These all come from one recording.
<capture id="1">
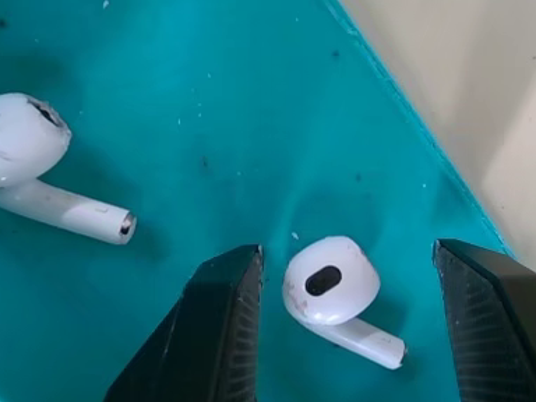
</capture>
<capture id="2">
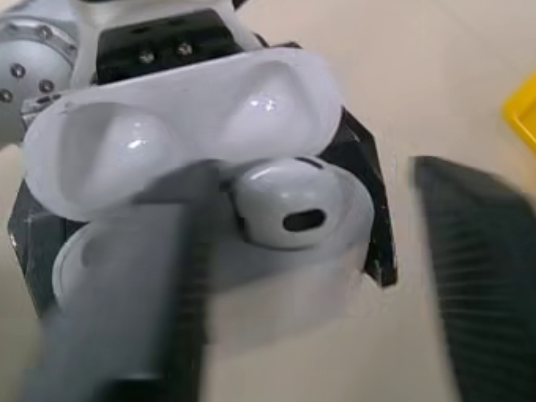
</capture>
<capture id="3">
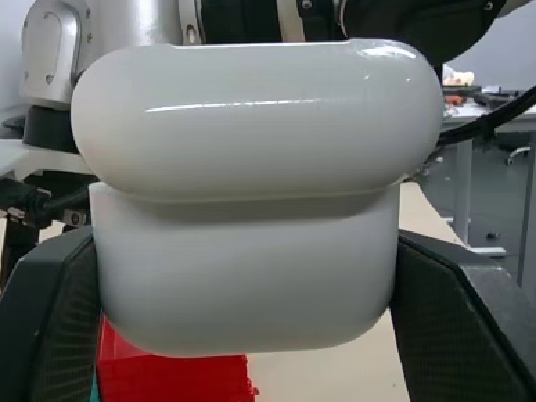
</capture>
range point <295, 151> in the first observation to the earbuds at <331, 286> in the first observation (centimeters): 2.8
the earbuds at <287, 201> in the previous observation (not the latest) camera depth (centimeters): 11.3
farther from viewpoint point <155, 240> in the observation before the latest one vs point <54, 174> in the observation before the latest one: point <54, 174> in the observation before the latest one
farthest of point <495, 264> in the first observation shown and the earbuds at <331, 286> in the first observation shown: earbuds at <331, 286> in the first observation shown
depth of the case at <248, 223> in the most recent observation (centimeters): 8.3
